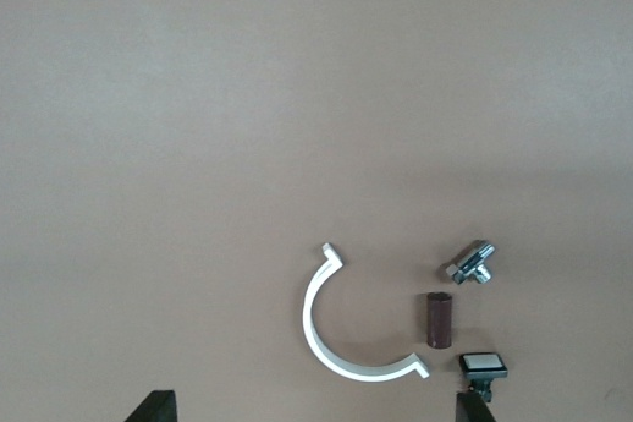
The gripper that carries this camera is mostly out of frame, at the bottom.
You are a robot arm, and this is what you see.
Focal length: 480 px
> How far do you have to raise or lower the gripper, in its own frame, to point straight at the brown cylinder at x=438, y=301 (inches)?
For the arm to point straight at the brown cylinder at x=438, y=301, its up/down shift in the tool frame is 1.6 in down.
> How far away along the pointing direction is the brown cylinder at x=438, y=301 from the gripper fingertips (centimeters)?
Along the gripper's pointing direction, the brown cylinder at x=438, y=301 lies ahead of the fingertips by 37.5 cm.
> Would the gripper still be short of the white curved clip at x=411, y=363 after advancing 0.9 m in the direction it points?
no
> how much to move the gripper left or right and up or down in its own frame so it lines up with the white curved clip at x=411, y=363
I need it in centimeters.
The in-plane displacement from the gripper axis to the white curved clip at x=411, y=363 amounts to 8.7 cm right and 12.0 cm down.
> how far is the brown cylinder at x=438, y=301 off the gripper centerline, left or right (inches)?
The arm's lateral step to align the jaws with the brown cylinder at x=438, y=301 is 4.5 in right.
